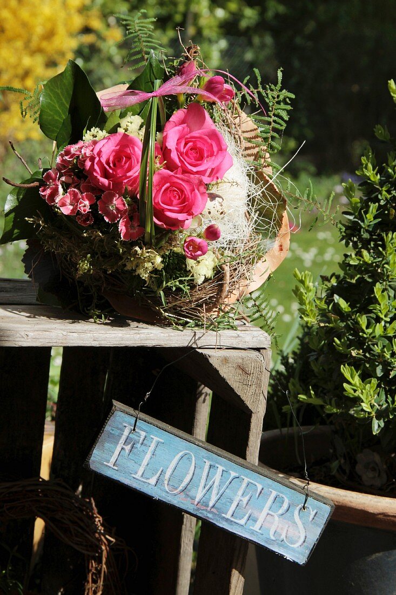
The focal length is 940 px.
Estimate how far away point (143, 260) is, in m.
0.961
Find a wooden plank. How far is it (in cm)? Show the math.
Position in the image: (208, 483)
Opposite edges: (100, 435), (319, 535)
Size in pixels = √((319 − 100)² + (535 − 435)²) = 241 px
Actual size ≈ 25.6 cm
Distance from the camera = focal length × actual size ÷ size in pixels = 940 × 25.6 ÷ 241 = 99.9 cm
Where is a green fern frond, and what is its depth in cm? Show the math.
Position in the image: (272, 116)
Opposite edges: (255, 68), (275, 171)
Size in pixels = √((275 − 255)² + (171 − 68)²) = 105 px
Actual size ≈ 11.7 cm
Distance from the camera = focal length × actual size ÷ size in pixels = 940 × 11.7 ÷ 105 = 104.7 cm
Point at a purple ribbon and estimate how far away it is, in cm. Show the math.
Position in the image: (165, 90)
Opposite edges: (100, 100), (240, 81)
Size in pixels = √((240 − 100)² + (100 − 81)²) = 141 px
Actual size ≈ 14.8 cm
Distance from the camera = focal length × actual size ÷ size in pixels = 940 × 14.8 ÷ 141 = 98.7 cm
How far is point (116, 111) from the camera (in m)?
1.019
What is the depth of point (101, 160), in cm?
95.5
